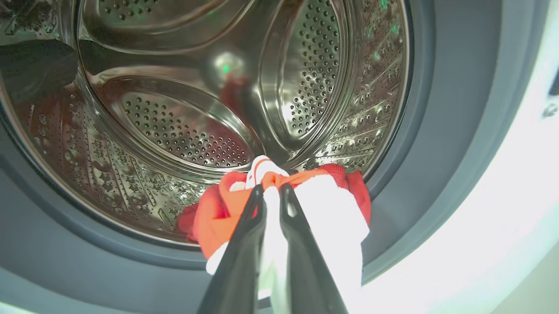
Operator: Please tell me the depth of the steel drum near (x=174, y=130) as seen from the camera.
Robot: Its depth is about 422 mm.
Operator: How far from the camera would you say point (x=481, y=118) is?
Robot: Estimated at 104 mm.
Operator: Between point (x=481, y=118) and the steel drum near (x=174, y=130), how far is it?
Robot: It's about 441 mm.
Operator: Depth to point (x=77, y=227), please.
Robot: Depth: 176 mm.
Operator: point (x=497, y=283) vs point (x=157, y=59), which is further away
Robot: Looks like point (x=157, y=59).
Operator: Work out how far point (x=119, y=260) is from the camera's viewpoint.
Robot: 188 mm.
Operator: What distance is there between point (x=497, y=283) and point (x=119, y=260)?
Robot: Estimated: 323 mm.
